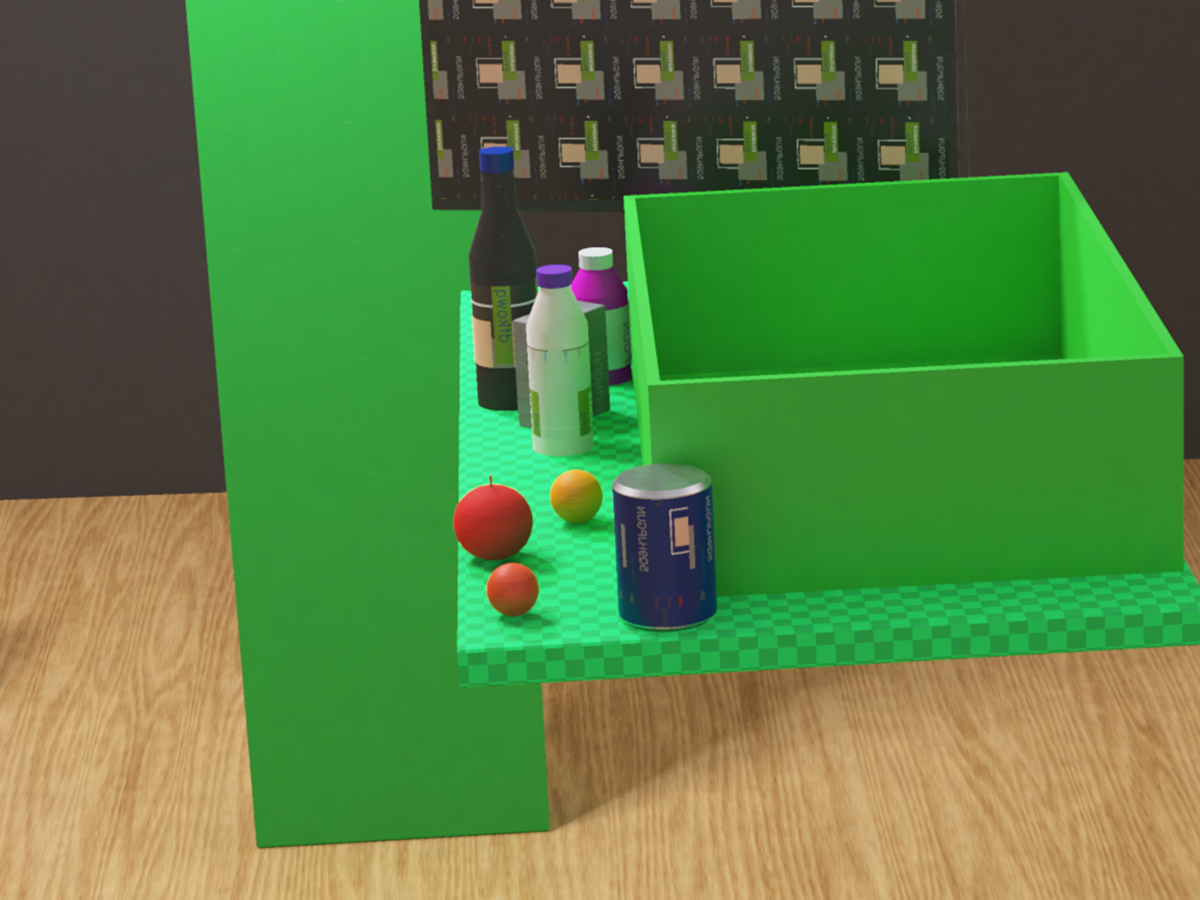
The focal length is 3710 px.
Give me the longest visible dimension of the can seen at (664,547).
A. 0.05 m B. 0.08 m C. 0.20 m D. 0.13 m
D
Could you tell me whether the can seen at (664,547) would fit into a gap 0.032 m wide?
A. Yes B. No
B
which is deeper the bottle seen at (499,280) or the can seen at (664,547)
A. the bottle B. the can
A
